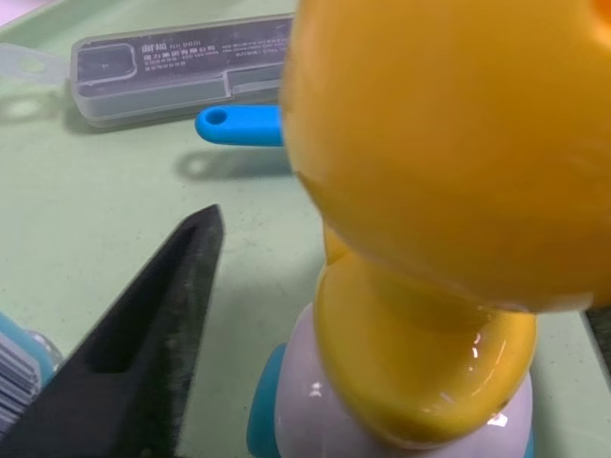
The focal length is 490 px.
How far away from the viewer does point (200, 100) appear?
17.4 centimetres

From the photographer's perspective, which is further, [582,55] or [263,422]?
[263,422]

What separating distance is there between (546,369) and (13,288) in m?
0.145

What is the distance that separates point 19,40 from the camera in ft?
0.637

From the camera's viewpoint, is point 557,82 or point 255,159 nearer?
point 557,82

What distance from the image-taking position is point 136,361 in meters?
0.080

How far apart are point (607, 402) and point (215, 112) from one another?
0.446 ft

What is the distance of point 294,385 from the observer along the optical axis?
8.8 cm

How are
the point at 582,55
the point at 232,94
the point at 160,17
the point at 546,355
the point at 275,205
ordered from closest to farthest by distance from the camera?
1. the point at 582,55
2. the point at 546,355
3. the point at 275,205
4. the point at 232,94
5. the point at 160,17

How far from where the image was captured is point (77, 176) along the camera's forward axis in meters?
0.162

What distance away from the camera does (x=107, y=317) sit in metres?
0.087

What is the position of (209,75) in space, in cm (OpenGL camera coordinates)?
(-3.2, 5.2, -17.1)

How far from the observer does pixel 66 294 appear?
137 millimetres

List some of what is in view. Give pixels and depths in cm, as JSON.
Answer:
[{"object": "tray", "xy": [56, 214], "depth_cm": 15.3}, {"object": "duck", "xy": [547, 140], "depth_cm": 3.9}]

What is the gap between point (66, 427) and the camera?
0.069 metres

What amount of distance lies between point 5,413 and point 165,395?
0.077 ft

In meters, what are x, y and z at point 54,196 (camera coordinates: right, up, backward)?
(-0.076, 0.010, -0.157)

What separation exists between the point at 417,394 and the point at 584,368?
7.7 centimetres
